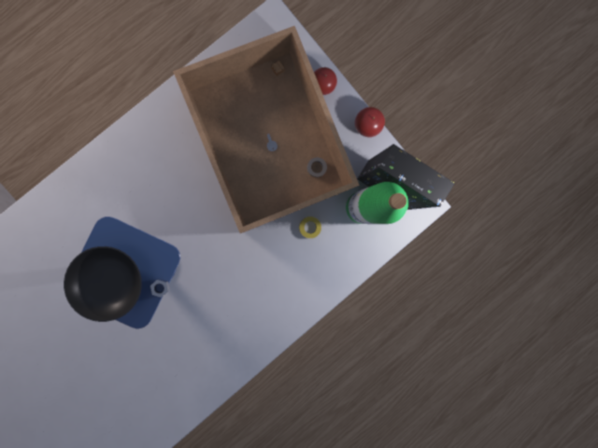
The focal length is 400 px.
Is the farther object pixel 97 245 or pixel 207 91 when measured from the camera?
pixel 207 91

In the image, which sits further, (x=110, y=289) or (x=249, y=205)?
(x=249, y=205)

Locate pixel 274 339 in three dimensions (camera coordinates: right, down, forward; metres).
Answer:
(-0.065, 0.301, 1.054)

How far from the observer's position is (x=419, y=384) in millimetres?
2006

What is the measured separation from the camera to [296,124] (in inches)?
41.48

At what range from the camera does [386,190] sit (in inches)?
31.55

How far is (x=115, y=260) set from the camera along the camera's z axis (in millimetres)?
829

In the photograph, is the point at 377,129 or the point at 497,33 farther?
the point at 497,33

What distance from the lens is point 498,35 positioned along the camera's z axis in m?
2.031

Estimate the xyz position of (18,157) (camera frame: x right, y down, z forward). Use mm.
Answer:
(-1306, -311, 1878)

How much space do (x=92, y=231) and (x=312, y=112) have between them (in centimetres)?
59.8

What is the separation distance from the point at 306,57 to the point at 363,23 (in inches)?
48.90

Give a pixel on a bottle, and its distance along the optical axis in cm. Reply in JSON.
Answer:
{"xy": [377, 204], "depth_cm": 80.5}

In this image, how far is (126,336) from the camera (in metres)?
1.029

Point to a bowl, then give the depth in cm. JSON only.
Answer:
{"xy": [102, 284], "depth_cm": 83.0}

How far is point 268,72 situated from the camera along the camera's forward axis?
3.440ft

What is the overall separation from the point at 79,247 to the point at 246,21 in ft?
2.360

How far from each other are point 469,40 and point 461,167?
638 millimetres

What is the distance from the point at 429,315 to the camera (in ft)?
6.592
